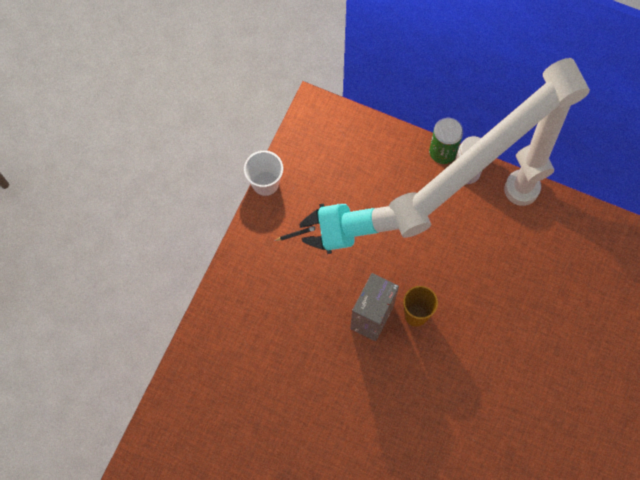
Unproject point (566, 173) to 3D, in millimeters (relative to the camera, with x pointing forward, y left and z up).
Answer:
(2900, -725, 196)

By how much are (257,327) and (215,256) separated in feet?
0.637

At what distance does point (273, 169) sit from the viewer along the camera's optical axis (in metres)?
2.299

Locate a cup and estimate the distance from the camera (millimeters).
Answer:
[264,172], 2321 millimeters

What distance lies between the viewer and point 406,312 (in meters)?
2.109

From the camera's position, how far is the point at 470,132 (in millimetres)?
2925

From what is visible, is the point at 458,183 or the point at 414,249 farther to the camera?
the point at 414,249

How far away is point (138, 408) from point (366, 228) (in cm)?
66.4

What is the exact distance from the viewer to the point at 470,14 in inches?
93.69

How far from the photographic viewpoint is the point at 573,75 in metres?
1.761

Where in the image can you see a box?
(373, 306)

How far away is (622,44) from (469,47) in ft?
1.365

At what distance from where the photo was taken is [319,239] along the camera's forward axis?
196.2 centimetres

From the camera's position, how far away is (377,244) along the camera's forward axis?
7.434 feet

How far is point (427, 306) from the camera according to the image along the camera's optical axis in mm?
2183

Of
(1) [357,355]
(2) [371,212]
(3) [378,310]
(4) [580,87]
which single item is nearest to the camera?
(4) [580,87]

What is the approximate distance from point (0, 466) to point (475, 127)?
1761mm

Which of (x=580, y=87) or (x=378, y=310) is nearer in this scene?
(x=580, y=87)

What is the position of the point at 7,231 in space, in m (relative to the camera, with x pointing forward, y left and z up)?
(3.259, 1.032, 0.028)
